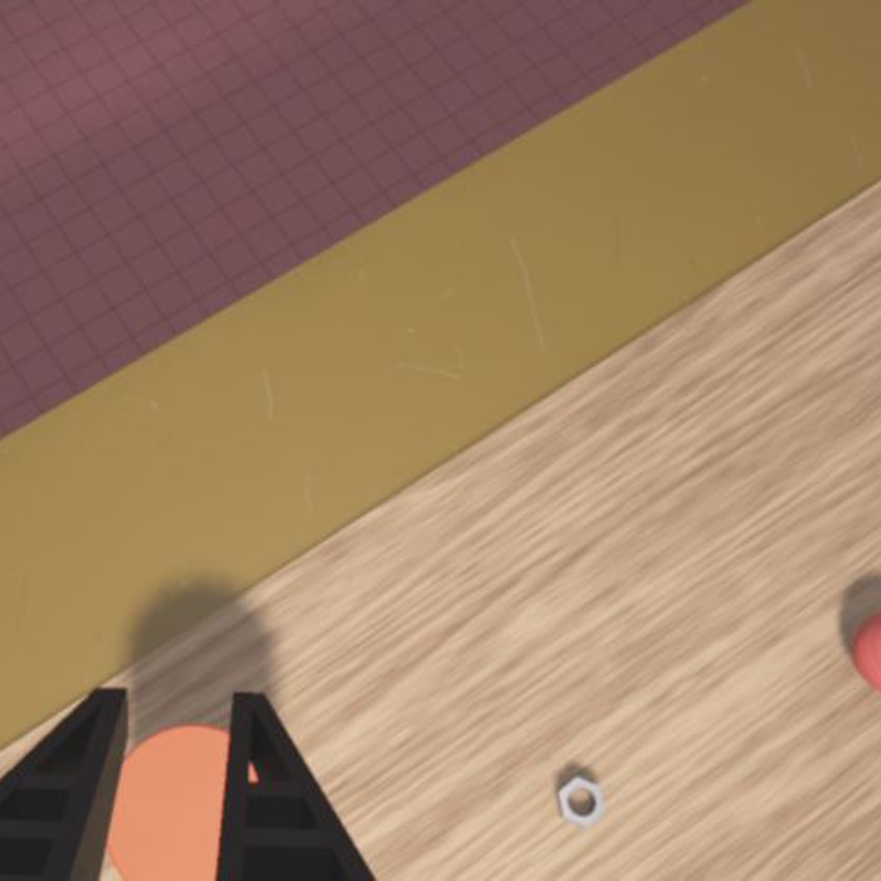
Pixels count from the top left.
How far must the fingertips go to be at the nut (m)?
0.253
in the cam frame, jaws up or down toward the cylinder
down
For the fingers to point straight at the point at (766, 26), how much horizontal and vertical travel is needed (m)? Count left and down as positive.
(-0.209, -0.085)
Are my finger tips less than 0.5 m off from the point at (123, 667)? Return a boolean.
true
How far forward is the cylinder, measured from the fingertips along where the gripper points (m)?
0.129
Lateral offset, tool tip to the cylinder (m)? Count left as positive.
0.018
The point at (863, 575) is on the left or the right of the end effector?
right
